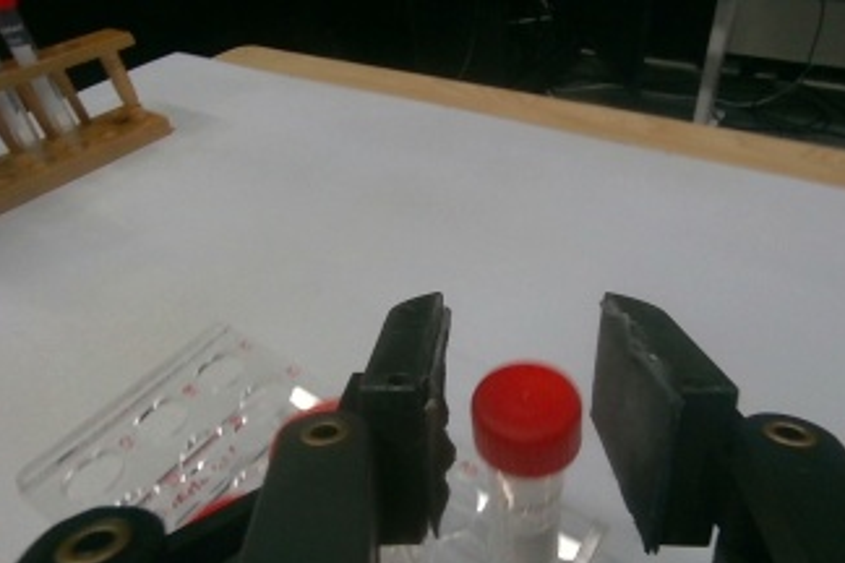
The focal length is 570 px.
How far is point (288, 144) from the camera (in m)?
0.48
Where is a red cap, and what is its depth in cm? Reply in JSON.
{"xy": [525, 405], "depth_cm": 10.5}
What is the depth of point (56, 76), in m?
0.45
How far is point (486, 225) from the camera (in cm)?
37.1
